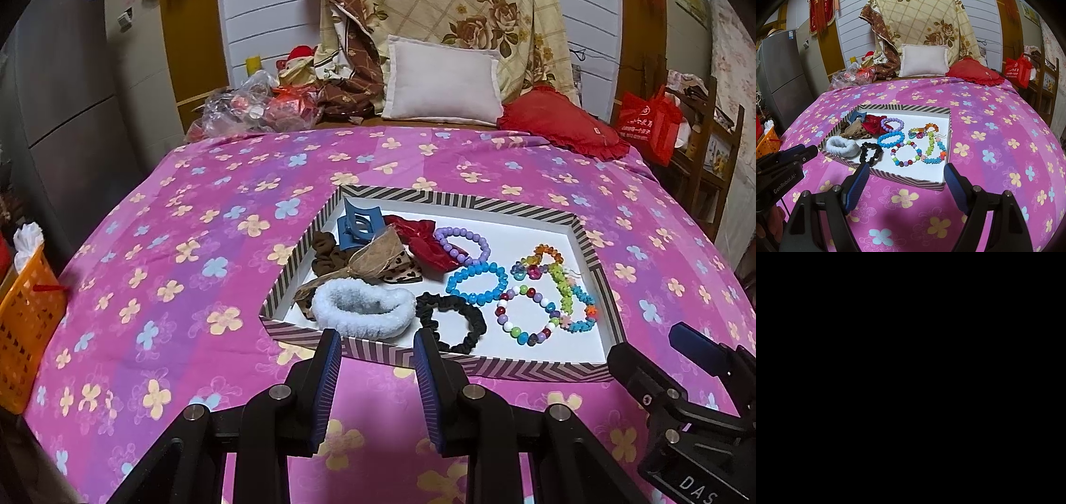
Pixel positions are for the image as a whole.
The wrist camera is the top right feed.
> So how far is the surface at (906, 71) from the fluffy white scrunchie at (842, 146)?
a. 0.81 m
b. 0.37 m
a
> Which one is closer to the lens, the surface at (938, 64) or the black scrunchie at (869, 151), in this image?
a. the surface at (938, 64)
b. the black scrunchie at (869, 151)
b
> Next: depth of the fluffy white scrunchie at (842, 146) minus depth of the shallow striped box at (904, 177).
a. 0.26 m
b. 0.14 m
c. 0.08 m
c
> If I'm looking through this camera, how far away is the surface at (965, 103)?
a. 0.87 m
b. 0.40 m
b
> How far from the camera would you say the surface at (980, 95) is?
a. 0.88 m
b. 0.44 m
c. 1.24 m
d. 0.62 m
b
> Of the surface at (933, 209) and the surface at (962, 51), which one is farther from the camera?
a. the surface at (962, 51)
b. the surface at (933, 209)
a
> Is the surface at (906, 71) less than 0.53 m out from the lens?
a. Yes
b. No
b
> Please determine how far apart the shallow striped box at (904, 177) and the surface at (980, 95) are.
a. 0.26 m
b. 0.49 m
b
